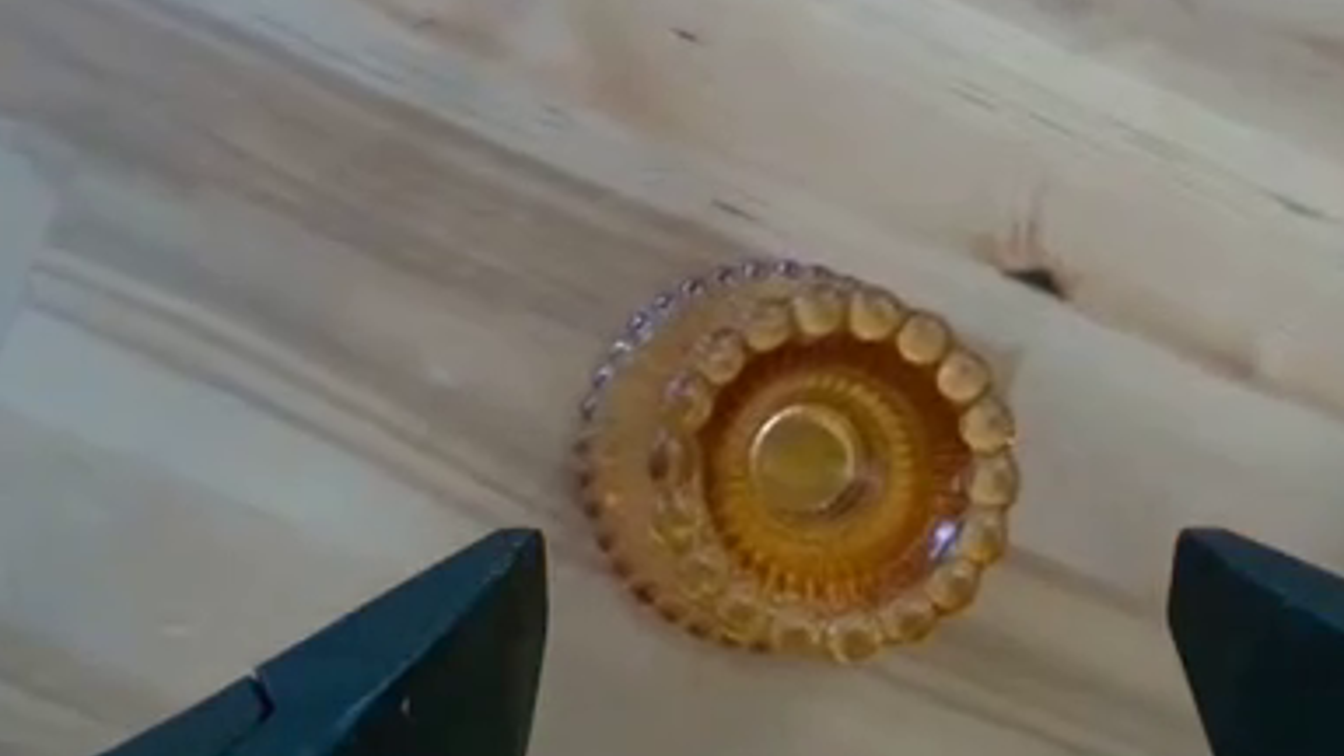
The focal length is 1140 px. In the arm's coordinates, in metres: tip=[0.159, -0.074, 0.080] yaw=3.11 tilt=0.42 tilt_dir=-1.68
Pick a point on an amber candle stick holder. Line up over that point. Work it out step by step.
Amber candle stick holder: pixel (796, 449)
Spot straight below the gripper: (815, 514)
Error right in the picture ≈ -0.003 m
Error up in the picture ≈ 0.012 m
Picture right, in the arm's axes = (cos(yaw), sin(yaw)) = (cos(3.11), sin(3.11)) = (-1.000, 0.032)
Picture up, in the arm's axes = (-sin(yaw), cos(yaw)) = (-0.032, -1.000)
Move = error right * picture right + error up * picture up = -0.003 * (-1.000, 0.032) + 0.012 * (-0.032, -1.000) = (0.003, -0.012) m
Target = tip + move = (0.159, -0.074) + (0.003, -0.012) = (0.162, -0.086) m
Distance to move = sqrt(0.003^2 + (-0.012)^2) = 0.012 m
Lined up before the move (within 0.02 m)? 0.012 < 0.02, so yes
